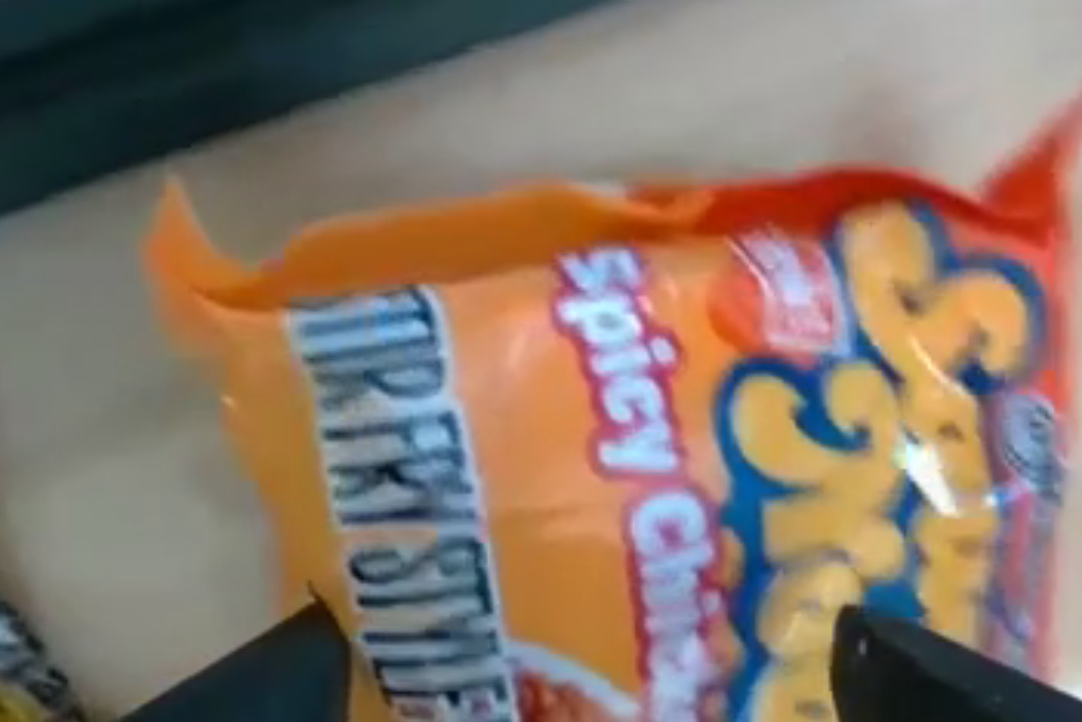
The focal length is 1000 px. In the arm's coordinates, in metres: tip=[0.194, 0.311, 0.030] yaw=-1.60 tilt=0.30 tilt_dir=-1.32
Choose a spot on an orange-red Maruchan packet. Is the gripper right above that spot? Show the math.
Orange-red Maruchan packet: pixel (735, 519)
Going straight down, the gripper lands at: (588, 641)
Offset right in the picture ≈ 0.016 m
Offset up in the picture ≈ 0.012 m
Picture right, in the arm's axes = (cos(yaw), sin(yaw)) = (cos(-1.60), sin(-1.60)) = (-0.029, -1.000)
Picture up, in the arm's axes = (-sin(yaw), cos(yaw)) = (1.000, -0.029)
Move = offset right × picture right + offset up × picture up = 0.016 × (-0.029, -1.000) + 0.012 × (1.000, -0.029) = (0.012, -0.016) m
Target = tip + move = (0.194, 0.311) + (0.012, -0.016) = (0.206, 0.295) m
Length of the move = √(0.012² + (-0.016)²) = 0.02000 m
Lined up (within 0.02 m)? 0.02000 ≥ 0.02, so no
